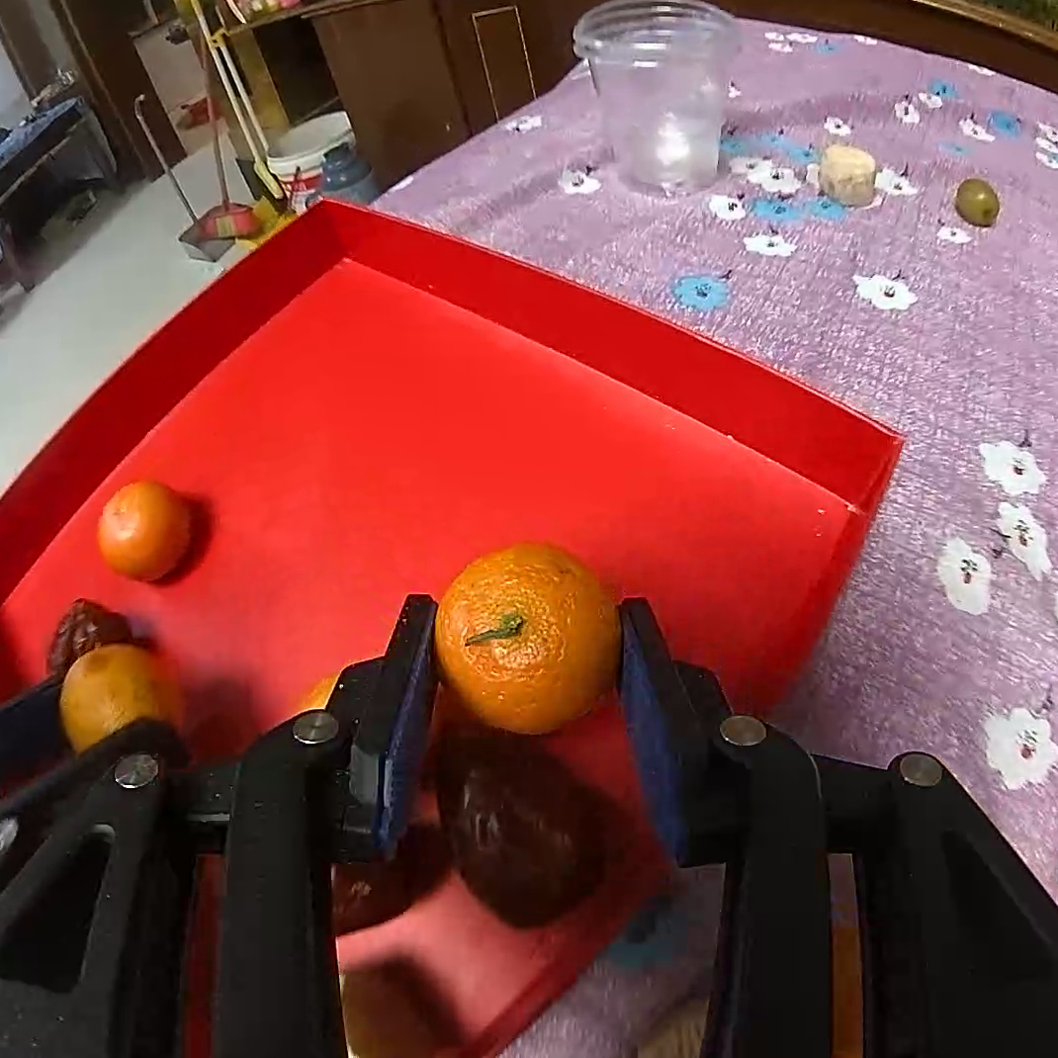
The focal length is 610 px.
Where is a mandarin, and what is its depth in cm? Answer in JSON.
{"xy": [527, 622], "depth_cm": 10.1}
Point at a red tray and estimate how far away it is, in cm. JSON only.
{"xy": [384, 403], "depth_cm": 20.3}
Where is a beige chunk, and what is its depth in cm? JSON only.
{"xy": [845, 167], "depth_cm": 23.3}
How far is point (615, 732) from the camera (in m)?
0.134
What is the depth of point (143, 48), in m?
2.859
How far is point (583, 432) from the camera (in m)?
0.184
